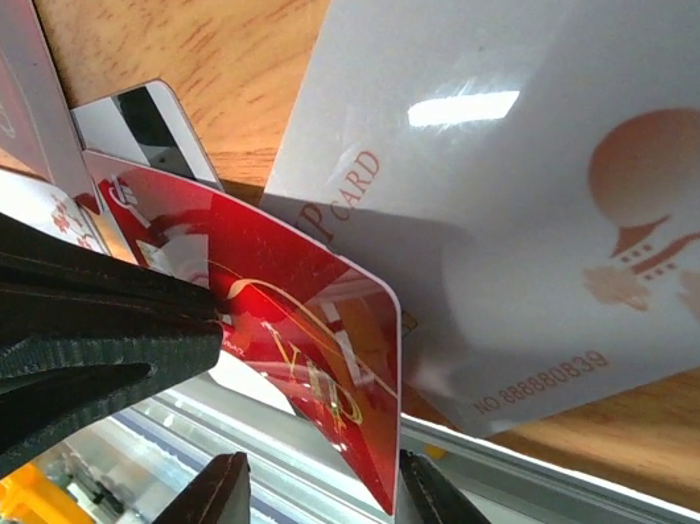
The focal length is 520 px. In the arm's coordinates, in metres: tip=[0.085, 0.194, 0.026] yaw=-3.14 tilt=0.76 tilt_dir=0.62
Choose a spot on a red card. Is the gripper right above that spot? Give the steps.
Red card: at (313, 322)
Spot straight below the gripper: (353, 438)
Error right in the picture ≈ -0.014 m
Error up in the picture ≈ 0.022 m
Picture right, in the arm's axes = (cos(yaw), sin(yaw)) = (cos(-3.14), sin(-3.14)) = (-1.000, -0.002)
Picture up, in the arm's axes = (-sin(yaw), cos(yaw)) = (0.002, -1.000)
Move = error right × picture right + error up × picture up = -0.014 × (-1.000, -0.002) + 0.022 × (0.002, -1.000) = (0.014, -0.022) m
Goal = tip + move = (0.085, 0.194) + (0.014, -0.022) = (0.099, 0.172) m
Length of the move = √(0.014² + (-0.022)²) = 0.026 m
Lined up (within 0.02 m)? 0.026 ≥ 0.02, so no
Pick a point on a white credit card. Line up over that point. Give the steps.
White credit card: at (519, 148)
Spot straight below the gripper: (353, 438)
Error right in the picture ≈ 0.010 m
Error up in the picture ≈ 0.065 m
Picture right, in the arm's axes = (cos(yaw), sin(yaw)) = (cos(-3.14), sin(-3.14)) = (-1.000, -0.002)
Picture up, in the arm's axes = (-sin(yaw), cos(yaw)) = (0.002, -1.000)
Move = error right × picture right + error up × picture up = 0.010 × (-1.000, -0.002) + 0.065 × (0.002, -1.000) = (-0.010, -0.065) m
Goal = tip + move = (0.085, 0.194) + (-0.010, -0.065) = (0.075, 0.129) m
Length of the move = √((-0.010)² + (-0.065)²) = 0.066 m
Lined up before the move (within 0.02 m)? 0.066 ≥ 0.02, so no
